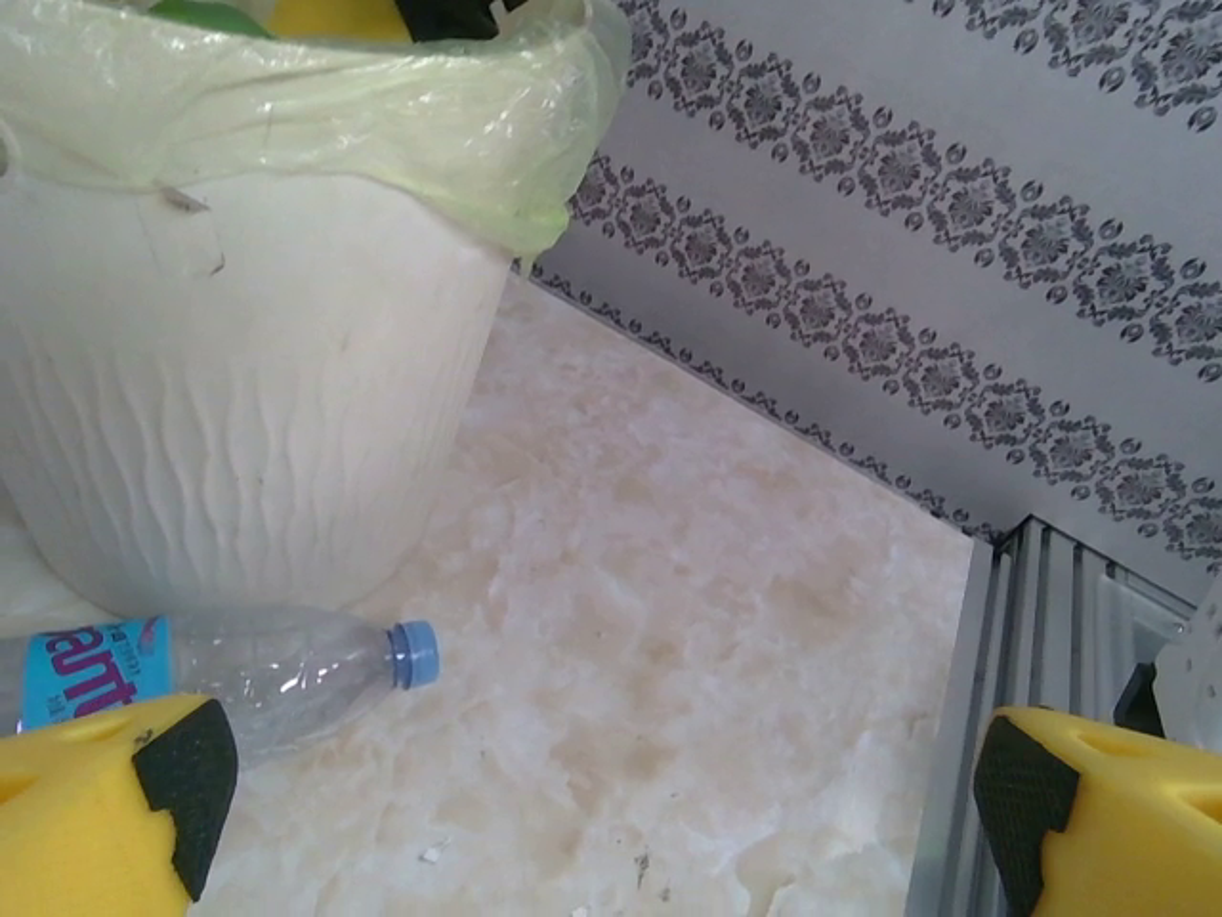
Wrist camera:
How long does the blue cap measure from end to end? Reply in plain English. 3.1 centimeters, roughly.
How much distance separates the camera from the blue cap? Reply in plain English. Around 36.0 centimeters.
Looking at the blue cap, how wide is it? Reply in plain English. 2.2 centimeters, roughly.
What is the true 3D distance from the blue cap at (413, 640) to the blue-capped bottle at (294, 673)? Reply in plain English. About 6.2 centimeters apart.
